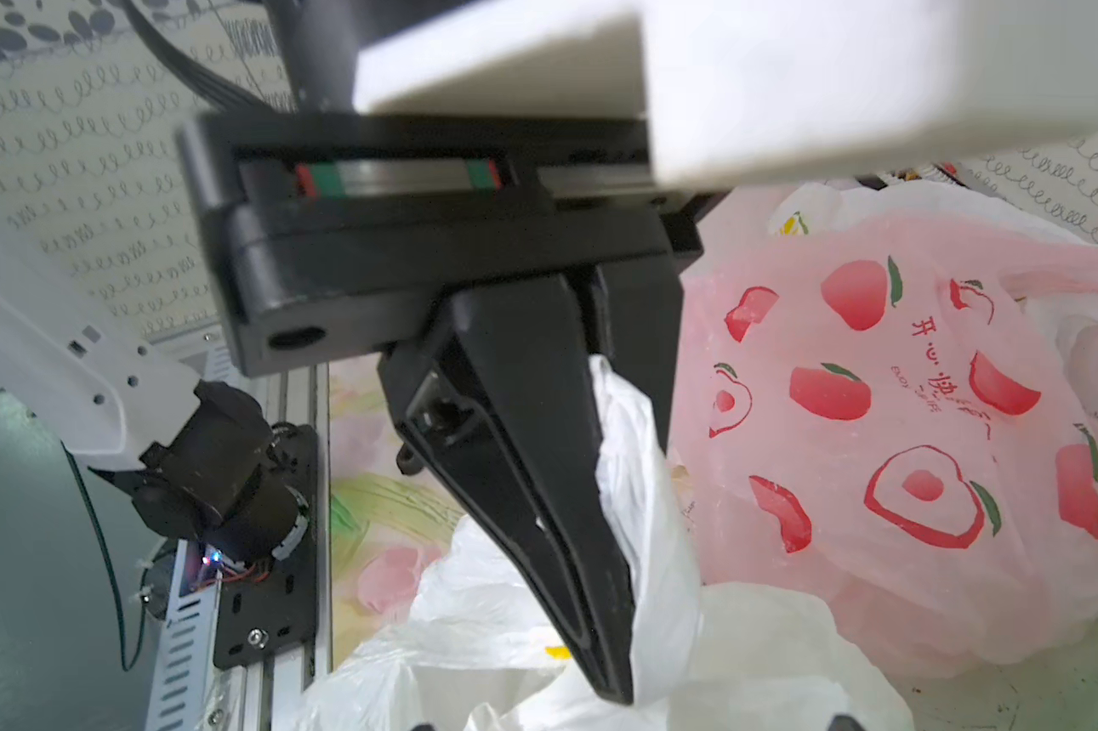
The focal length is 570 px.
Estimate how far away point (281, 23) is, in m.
0.11
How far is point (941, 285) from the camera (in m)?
0.44
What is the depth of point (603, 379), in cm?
10.4
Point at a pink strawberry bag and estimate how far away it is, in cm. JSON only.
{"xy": [913, 479], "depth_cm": 34.1}
